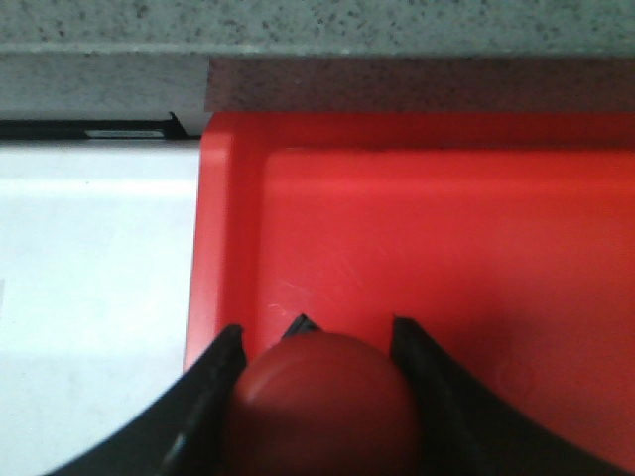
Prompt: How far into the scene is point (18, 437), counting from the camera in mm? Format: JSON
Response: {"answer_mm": 213}

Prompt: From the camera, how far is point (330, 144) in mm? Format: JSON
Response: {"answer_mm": 235}

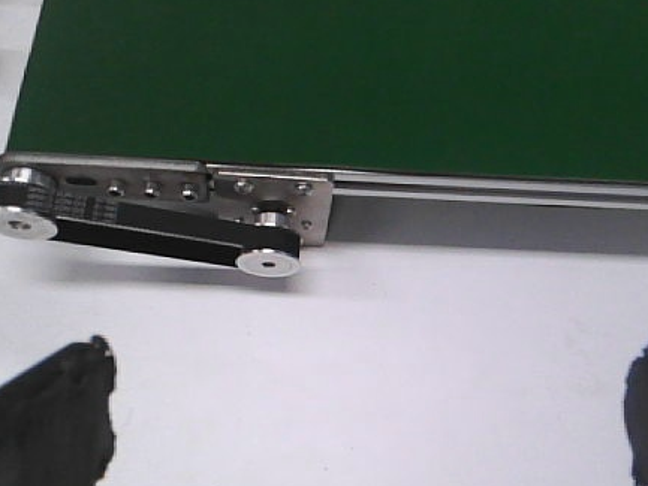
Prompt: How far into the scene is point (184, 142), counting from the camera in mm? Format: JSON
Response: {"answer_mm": 299}

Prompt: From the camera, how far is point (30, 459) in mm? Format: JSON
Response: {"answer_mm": 83}

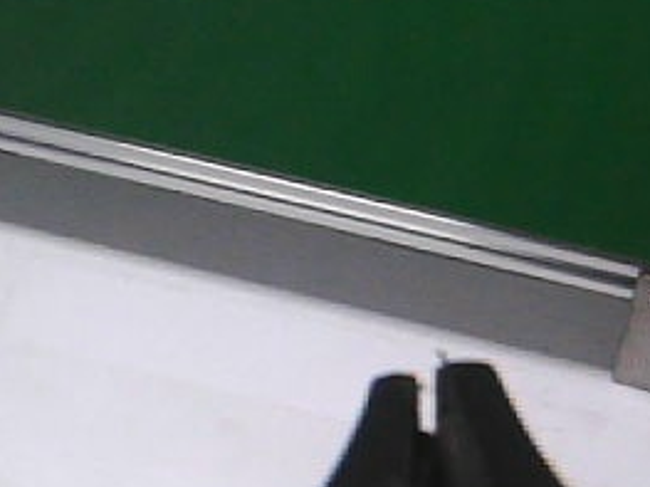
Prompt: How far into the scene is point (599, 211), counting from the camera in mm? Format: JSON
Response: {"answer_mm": 338}

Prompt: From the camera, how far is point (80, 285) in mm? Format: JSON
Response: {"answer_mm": 422}

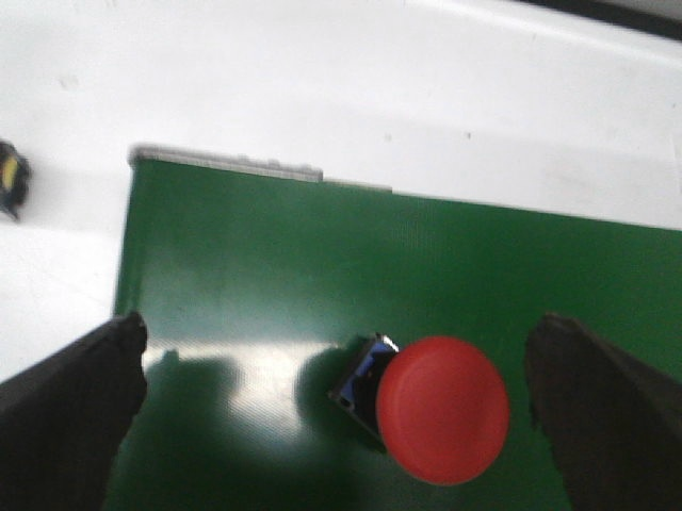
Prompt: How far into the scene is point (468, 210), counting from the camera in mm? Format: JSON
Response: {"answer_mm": 242}

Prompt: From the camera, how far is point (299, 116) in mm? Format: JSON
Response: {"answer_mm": 312}

